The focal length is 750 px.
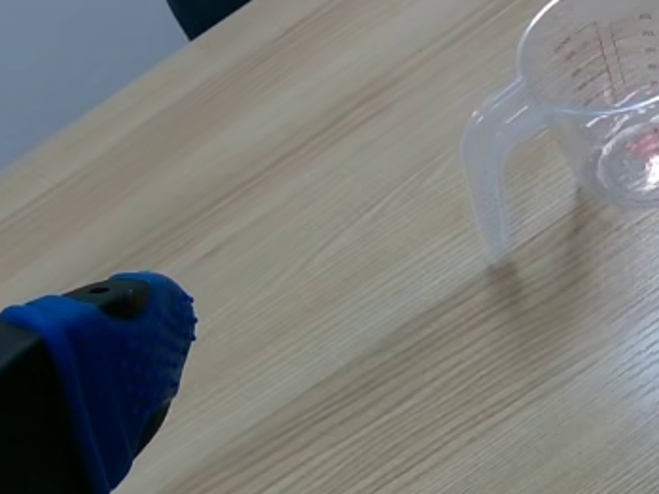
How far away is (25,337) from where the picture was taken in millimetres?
89

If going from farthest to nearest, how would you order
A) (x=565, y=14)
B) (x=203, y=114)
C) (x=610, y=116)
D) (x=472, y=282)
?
(x=203, y=114), (x=472, y=282), (x=565, y=14), (x=610, y=116)

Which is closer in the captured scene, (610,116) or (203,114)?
(610,116)

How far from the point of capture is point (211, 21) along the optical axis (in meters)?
0.682

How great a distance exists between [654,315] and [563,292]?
45 mm

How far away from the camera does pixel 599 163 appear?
0.335m

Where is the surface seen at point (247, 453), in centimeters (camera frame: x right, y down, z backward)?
(-4.1, 10.5, -38.4)

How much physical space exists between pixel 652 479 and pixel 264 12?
1.649 feet

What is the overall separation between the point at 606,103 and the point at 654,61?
0.033m

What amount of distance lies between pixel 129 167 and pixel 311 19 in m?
0.183

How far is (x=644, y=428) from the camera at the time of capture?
11.53 inches

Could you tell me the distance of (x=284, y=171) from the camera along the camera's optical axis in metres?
0.506

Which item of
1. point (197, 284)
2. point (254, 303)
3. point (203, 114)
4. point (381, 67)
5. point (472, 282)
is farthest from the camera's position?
point (203, 114)

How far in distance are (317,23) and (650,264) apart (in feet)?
1.172

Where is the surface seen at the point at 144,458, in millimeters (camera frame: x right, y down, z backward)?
(-99, 115, -413)

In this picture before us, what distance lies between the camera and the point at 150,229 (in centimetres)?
53.6

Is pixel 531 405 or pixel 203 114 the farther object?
pixel 203 114

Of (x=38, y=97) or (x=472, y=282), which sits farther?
(x=38, y=97)

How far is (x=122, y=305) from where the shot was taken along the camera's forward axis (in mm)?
101

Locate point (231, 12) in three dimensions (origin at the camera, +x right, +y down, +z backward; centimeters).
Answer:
(-8.4, -20.8, -68.4)

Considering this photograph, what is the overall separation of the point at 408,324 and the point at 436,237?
5.5cm

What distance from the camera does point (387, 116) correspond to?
0.491m

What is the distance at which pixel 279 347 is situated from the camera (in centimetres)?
41.6
